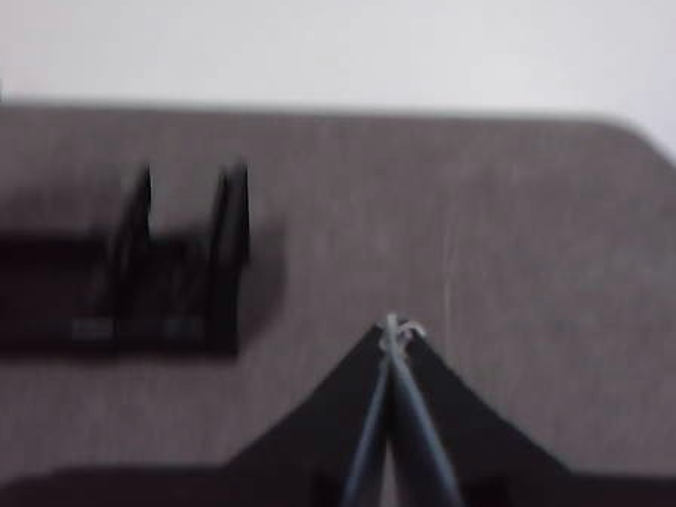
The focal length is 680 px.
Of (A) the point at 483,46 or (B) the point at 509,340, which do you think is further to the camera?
(A) the point at 483,46

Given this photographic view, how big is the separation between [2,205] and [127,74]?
0.23m

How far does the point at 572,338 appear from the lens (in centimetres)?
44.6

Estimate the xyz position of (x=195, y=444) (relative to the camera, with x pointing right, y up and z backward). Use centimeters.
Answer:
(-7.2, -9.8, -36.6)

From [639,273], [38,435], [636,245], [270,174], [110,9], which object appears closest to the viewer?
[38,435]

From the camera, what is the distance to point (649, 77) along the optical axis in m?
0.76

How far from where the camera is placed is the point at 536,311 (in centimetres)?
46.9

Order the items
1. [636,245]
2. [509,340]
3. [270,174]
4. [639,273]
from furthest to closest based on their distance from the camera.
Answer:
[270,174] → [636,245] → [639,273] → [509,340]

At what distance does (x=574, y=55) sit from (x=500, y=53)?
87 mm

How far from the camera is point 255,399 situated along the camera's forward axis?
39.5cm

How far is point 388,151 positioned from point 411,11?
0.529ft

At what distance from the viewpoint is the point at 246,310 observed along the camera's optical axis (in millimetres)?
462

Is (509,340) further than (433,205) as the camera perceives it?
No

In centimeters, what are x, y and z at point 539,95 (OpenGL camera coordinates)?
(23.5, 18.4, -77.0)

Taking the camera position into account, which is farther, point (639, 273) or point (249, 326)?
point (639, 273)

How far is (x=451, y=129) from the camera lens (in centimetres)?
73.8

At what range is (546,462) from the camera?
8.4 centimetres

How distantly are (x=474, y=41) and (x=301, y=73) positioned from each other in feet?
0.64

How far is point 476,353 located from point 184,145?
1.230 ft

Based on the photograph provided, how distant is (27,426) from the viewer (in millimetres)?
374

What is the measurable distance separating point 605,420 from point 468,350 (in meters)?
0.09

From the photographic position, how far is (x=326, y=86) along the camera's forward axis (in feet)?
2.47

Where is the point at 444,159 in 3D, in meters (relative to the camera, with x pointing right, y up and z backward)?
(0.107, 0.095, -0.672)
